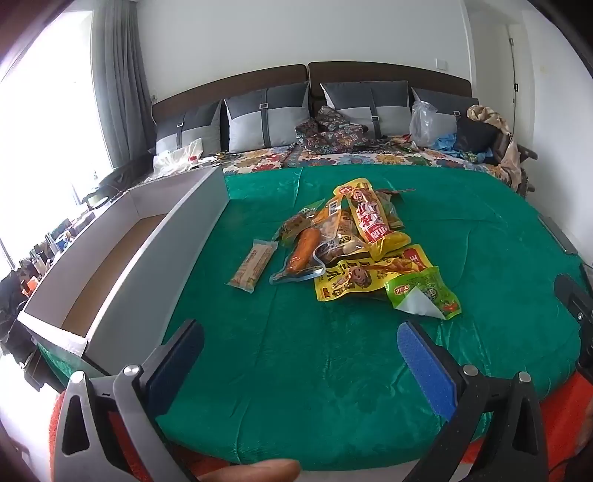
Tell me how far into the scene the surface at <339, 435> sits, measured from the camera. Use m.
Answer: 0.152 meters
Looking at this photo, is the surface at <422, 294> farther from the camera than the surface at <275, 438>? Answer yes or no.
Answer: yes
How far into the scene is the green packet near <426, 293>, counting from the camera, in m?
Answer: 0.233 meters
Estimate depth: the green cloth near <297, 371>. Use m.
Answer: 0.209 meters
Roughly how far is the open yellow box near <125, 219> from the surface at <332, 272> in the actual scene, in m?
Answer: I can't find the open yellow box in this picture.
